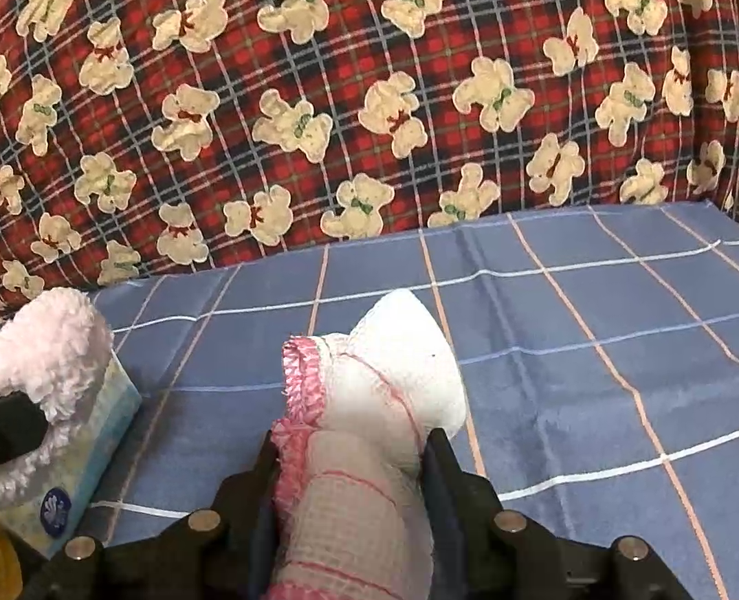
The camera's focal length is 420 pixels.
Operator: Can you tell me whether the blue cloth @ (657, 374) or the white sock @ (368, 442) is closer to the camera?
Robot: The white sock is closer to the camera.
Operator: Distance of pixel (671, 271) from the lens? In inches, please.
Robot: 10.8 in.
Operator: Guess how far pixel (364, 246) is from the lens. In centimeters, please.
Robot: Somewhere near 39.2 cm.
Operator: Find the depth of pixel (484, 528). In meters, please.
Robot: Estimated at 0.074 m.
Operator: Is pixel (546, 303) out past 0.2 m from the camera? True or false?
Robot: true
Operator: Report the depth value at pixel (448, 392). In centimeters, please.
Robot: Its depth is about 11.6 cm.
